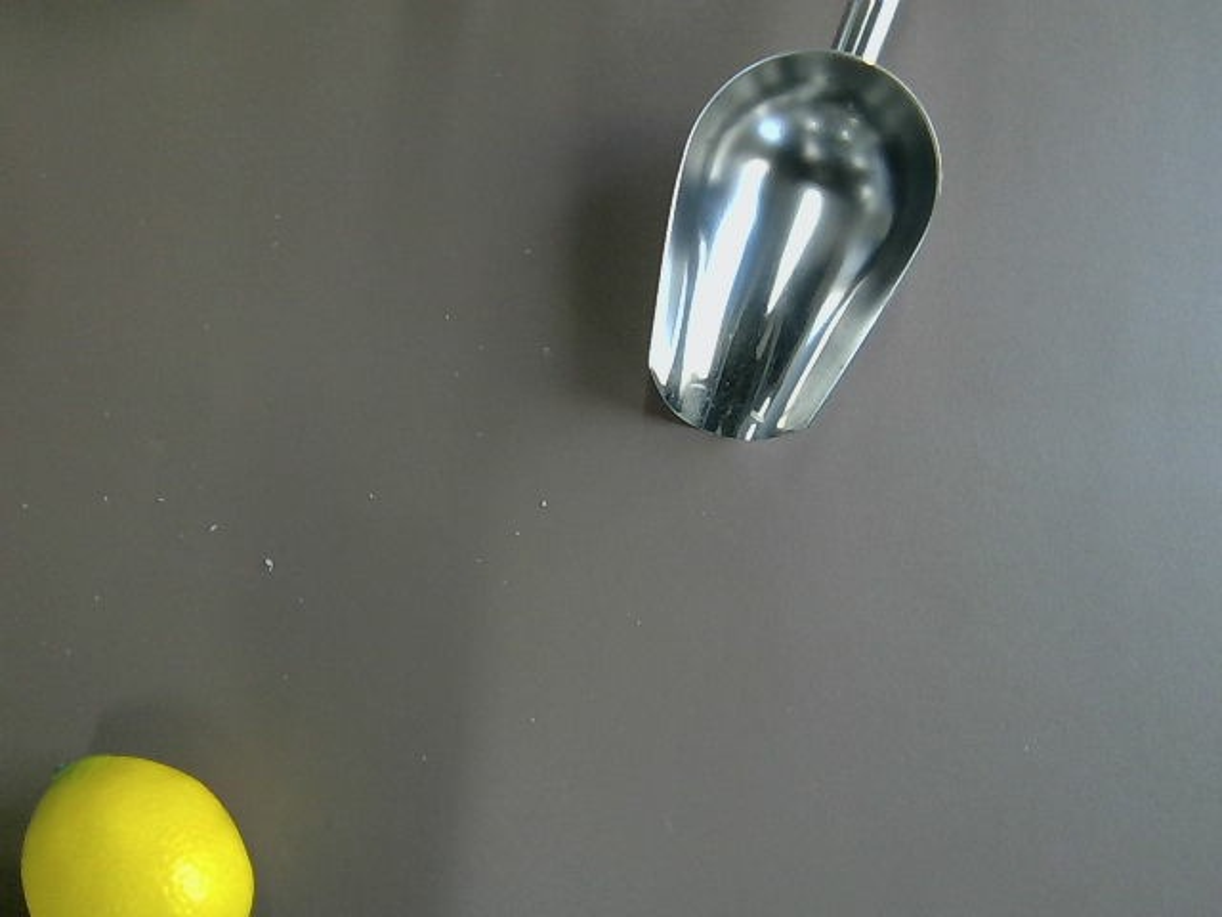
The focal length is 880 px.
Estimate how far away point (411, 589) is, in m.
0.358
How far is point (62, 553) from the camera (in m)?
0.357
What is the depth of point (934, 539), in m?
0.362
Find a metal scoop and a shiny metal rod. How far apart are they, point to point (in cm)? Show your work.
Metal scoop: at (812, 170), depth ≈ 35.3 cm
Shiny metal rod: at (863, 29), depth ≈ 33.3 cm
Difference across the image ≈ 4.9 cm
Depth difference = 35.3 - 33.3 = 2.0 cm
Straight-line distance = √(difference across the image² + depth difference²) = √(4.9² + 2.0²) = 5.3 cm
